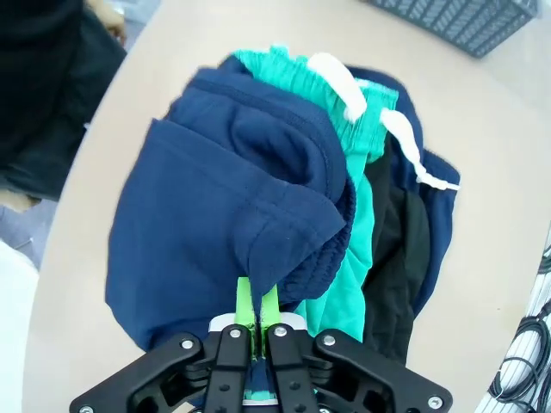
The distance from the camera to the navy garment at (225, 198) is 14.4 centimetres.
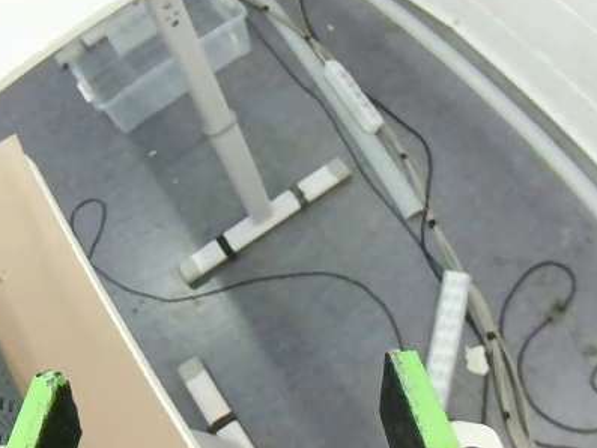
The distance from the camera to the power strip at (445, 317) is 121.4 centimetres.
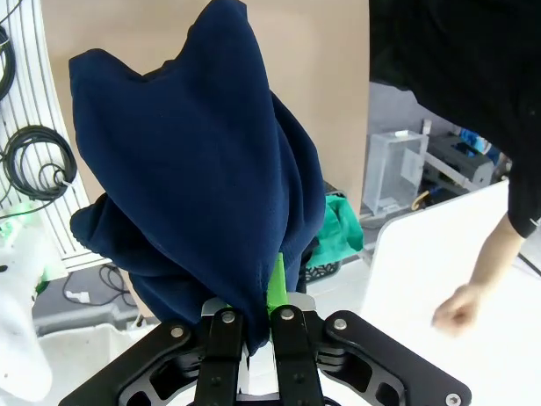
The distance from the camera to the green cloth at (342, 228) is 60.8 centimetres.
